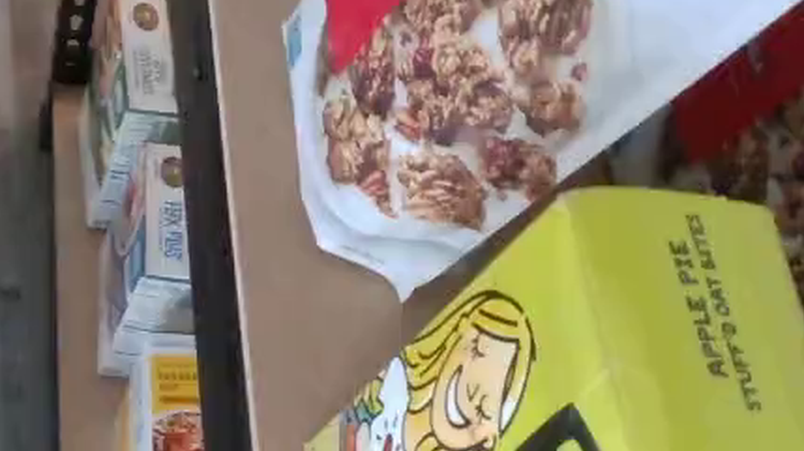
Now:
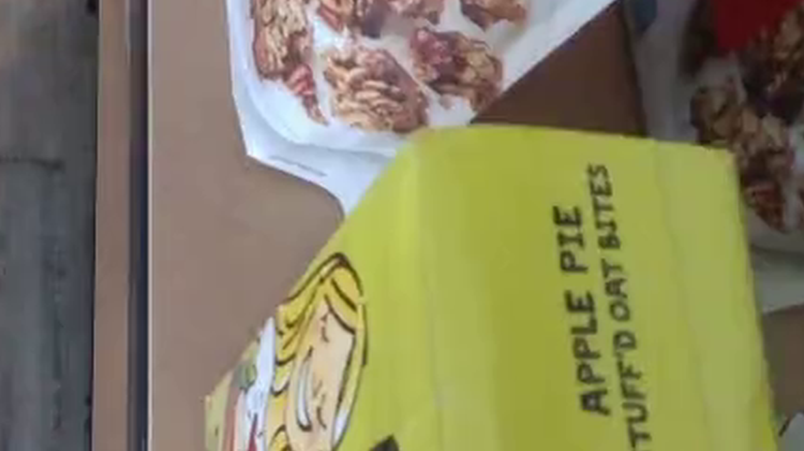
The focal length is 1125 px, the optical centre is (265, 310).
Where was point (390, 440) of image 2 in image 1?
[569, 406]
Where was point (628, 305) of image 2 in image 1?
[727, 306]
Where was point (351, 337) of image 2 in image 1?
[513, 345]
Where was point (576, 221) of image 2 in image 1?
[685, 251]
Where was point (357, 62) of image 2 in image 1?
[429, 166]
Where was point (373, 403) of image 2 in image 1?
[547, 384]
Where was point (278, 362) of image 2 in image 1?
[414, 388]
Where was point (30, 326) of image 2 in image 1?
out of view
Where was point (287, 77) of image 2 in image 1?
[361, 181]
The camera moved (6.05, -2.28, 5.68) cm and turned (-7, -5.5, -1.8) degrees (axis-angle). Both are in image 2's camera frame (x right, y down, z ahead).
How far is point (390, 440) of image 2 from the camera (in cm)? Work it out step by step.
Match in image 1: (569, 406)
Lens distortion: small
Without the rotation = (569, 406) rotated by (7, 5.5, 1.8) degrees = (686, 281)
Parallax in x = 686 - 390 = 296 px
Pixels from centre = 686 - 265 = 421 px
Depth = (focal length * move right - pixels from centre * move ahead) / parallax = (1125 * 6.05 - 421 * 5.68) / 296 = (6806.25 - 2391.28) / 296 = 4414.97 / 296 = 14.9 cm
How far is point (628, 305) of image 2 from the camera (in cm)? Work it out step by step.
Match in image 1: (727, 306)
Lens distortion: small
Without the rotation = (727, 306) rotated by (7, 5.5, 1.8) degrees = (865, 181)
Parallax in x = 865 - 628 = 237 px
Pixels from centre = 865 - 265 = 600 px
Depth = (focal length * move right - pixels from centre * move ahead) / parallax = (1125 * 6.05 - 600 * 5.68) / 237 = (6806.25 - 3408) / 237 = 3398.25 / 237 = 14.3 cm
